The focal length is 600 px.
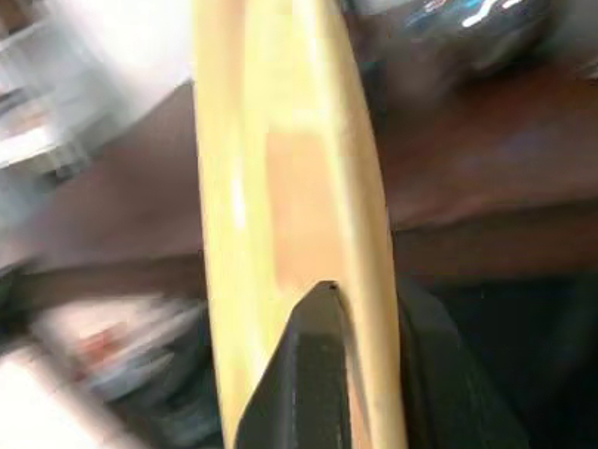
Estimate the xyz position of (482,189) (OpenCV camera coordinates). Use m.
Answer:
(0.136, -0.026, 0.445)

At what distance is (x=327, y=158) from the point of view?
0.077 m

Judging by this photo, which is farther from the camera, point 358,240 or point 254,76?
point 254,76

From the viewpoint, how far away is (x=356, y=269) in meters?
0.077

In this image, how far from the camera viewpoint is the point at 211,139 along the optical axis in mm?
204

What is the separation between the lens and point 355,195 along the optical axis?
0.250 ft

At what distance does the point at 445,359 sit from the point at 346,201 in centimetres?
2.4

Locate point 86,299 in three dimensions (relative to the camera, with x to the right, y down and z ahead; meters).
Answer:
(-0.295, 0.103, 0.824)

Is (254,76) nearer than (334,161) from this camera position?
No

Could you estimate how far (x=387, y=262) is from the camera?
7.8 centimetres

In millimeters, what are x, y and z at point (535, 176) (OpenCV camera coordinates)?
(167, -34, 424)

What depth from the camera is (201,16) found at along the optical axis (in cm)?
18.3

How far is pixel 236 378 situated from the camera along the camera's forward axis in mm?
204

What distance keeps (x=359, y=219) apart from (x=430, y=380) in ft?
0.071

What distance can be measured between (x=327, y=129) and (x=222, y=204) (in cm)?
13.6

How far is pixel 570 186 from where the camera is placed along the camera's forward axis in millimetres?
397

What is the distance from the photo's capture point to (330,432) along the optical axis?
2.69 inches

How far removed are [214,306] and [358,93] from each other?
153 millimetres
